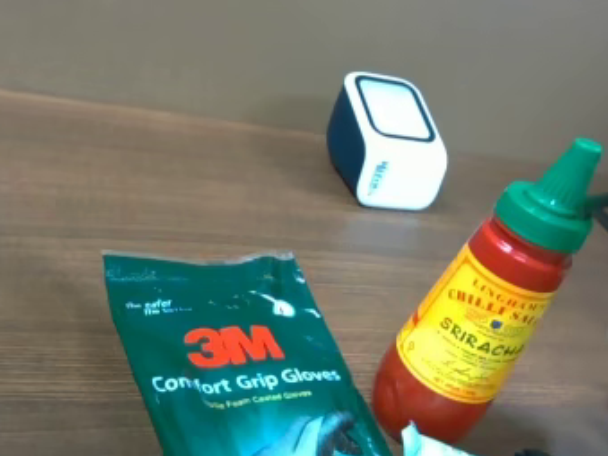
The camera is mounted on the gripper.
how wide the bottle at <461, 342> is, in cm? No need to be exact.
5 cm
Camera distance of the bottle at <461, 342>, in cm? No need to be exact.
29 cm
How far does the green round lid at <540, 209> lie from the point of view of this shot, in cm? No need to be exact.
26 cm
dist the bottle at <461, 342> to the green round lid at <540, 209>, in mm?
75 mm
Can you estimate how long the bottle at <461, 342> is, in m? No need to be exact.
0.16 m
